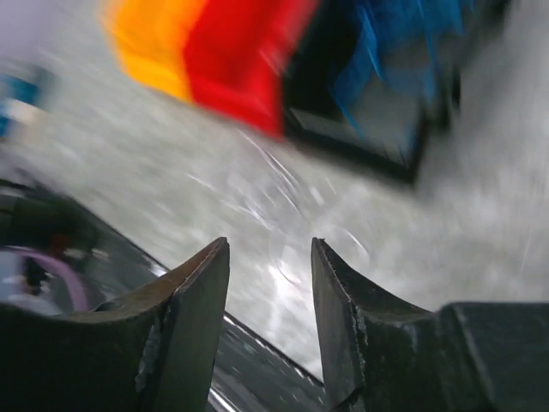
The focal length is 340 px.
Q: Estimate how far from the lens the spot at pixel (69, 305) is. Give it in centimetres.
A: 41.2
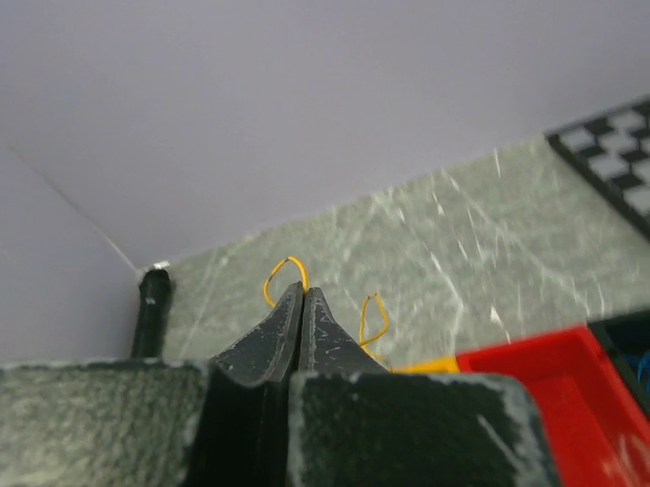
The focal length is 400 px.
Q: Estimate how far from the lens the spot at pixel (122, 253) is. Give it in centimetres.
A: 72.4
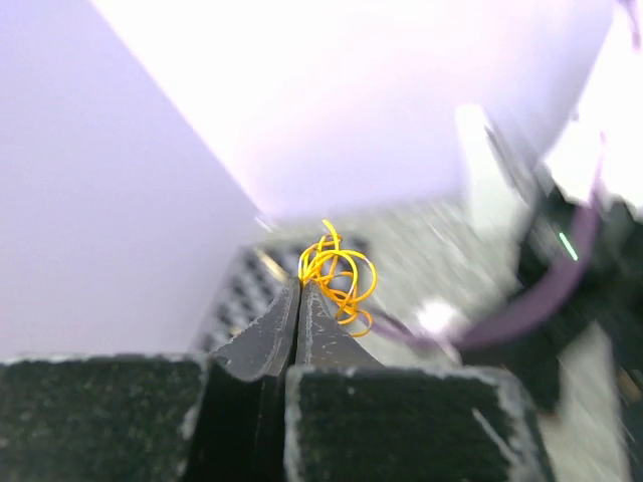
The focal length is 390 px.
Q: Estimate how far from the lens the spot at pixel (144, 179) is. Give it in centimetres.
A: 75.5
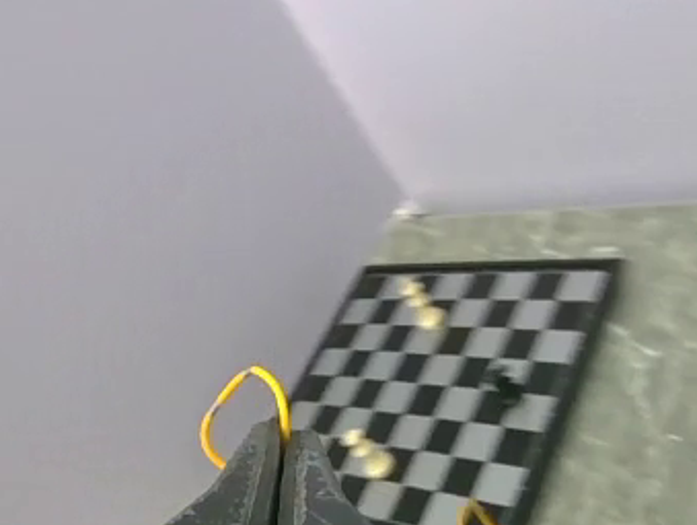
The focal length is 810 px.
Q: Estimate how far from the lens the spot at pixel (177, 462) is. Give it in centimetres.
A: 78.7
